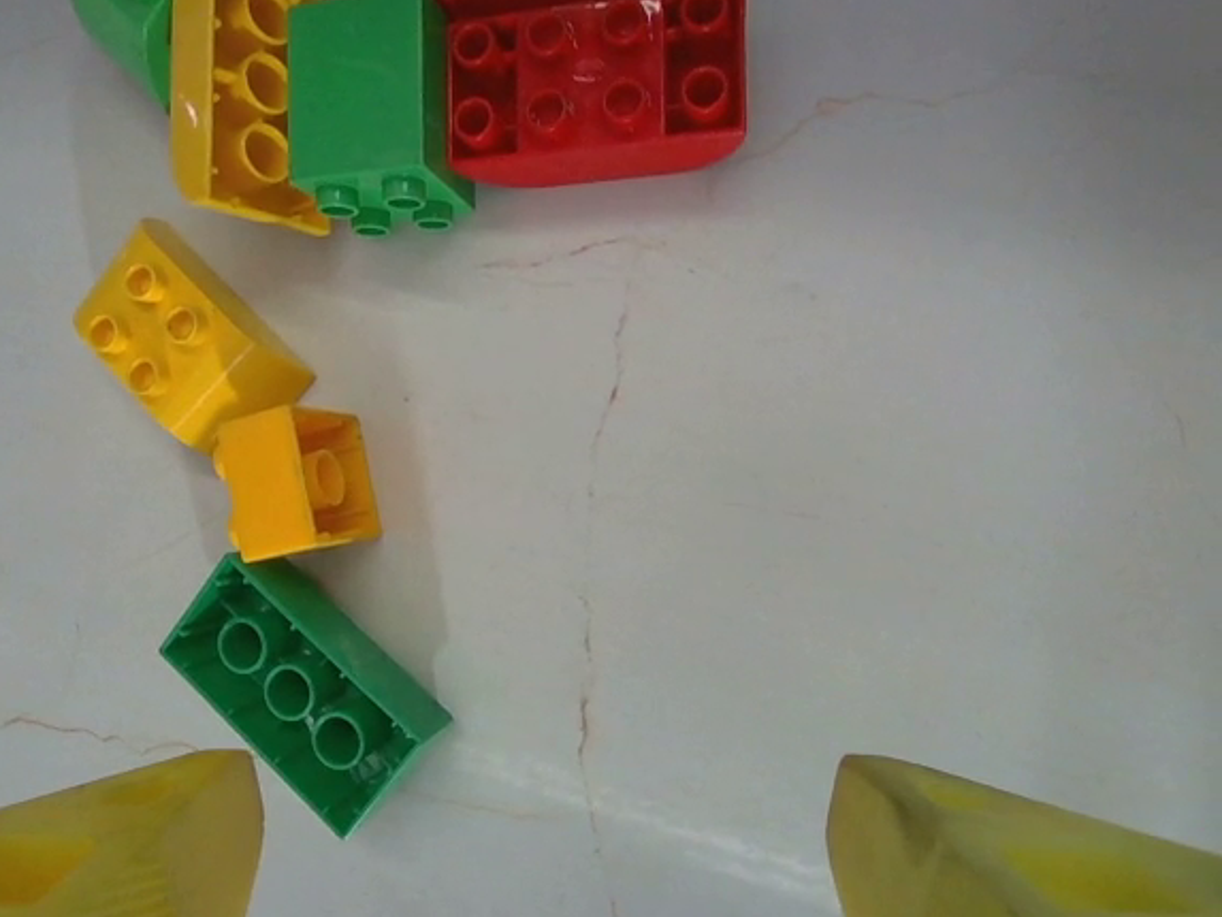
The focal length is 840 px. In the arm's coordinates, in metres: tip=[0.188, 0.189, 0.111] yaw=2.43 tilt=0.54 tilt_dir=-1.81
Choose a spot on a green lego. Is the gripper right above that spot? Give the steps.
Green lego: pixel (365, 52)
Going straight down, the gripper lands at: (660, 646)
Error right in the picture ~ -0.057 m
Error up in the picture ~ 0.125 m
Picture right, in the arm's axes = (cos(yaw), sin(yaw)) = (cos(2.43), sin(2.43)) = (-0.757, 0.653)
Picture up, in the arm's axes = (-sin(yaw), cos(yaw)) = (-0.653, -0.757)
Move = error right * picture right + error up * picture up = -0.057 * (-0.757, 0.653) + 0.125 * (-0.653, -0.757) = (-0.038, -0.132) m
Goal = tip + move = (0.188, 0.189) + (-0.038, -0.132) = (0.150, 0.057) m
Distance to move = sqrt((-0.038)**2 + (-0.132)**2) = 0.137 m
Lined up (within 0.02 m)? 0.137 >= 0.02, so no
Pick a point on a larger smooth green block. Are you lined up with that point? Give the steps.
Larger smooth green block: pixel (310, 692)
Going straight down, the gripper lands at: (660, 646)
Error right in the picture ~ -0.078 m
Error up in the picture ~ -0.012 m
Picture right, in the arm's axes = (cos(yaw), sin(yaw)) = (cos(2.43), sin(2.43)) = (-0.757, 0.653)
Picture up, in the arm's axes = (-sin(yaw), cos(yaw)) = (-0.653, -0.757)
Move = error right * picture right + error up * picture up = -0.078 * (-0.757, 0.653) + (-0.012) * (-0.653, -0.757) = (0.067, -0.042) m
Goal = tip + move = (0.188, 0.189) + (0.067, -0.042) = (0.255, 0.147) m
Distance to move = sqrt(0.067**2 + (-0.042)**2) = 0.079 m
Lined up (within 0.02 m)? 0.079 >= 0.02, so no
